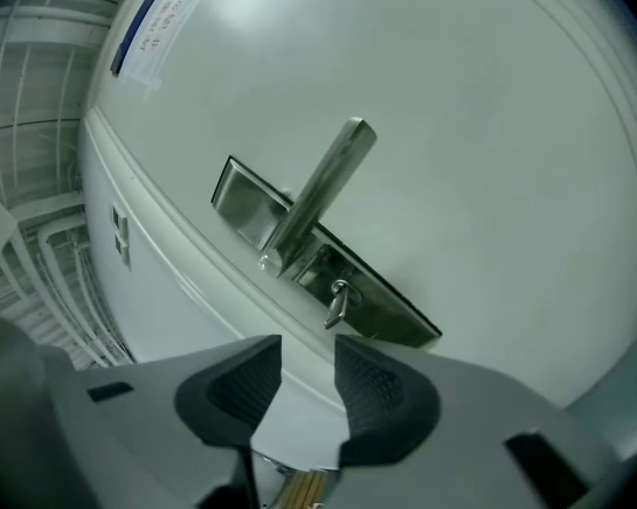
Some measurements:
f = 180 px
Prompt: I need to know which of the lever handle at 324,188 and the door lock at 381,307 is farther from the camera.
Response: That would be the door lock.

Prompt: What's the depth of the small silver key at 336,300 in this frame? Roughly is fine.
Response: I'd say 185 millimetres.

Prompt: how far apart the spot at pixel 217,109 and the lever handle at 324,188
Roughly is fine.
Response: It comes to 192 millimetres.

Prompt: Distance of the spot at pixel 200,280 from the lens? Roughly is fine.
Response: About 246 millimetres.

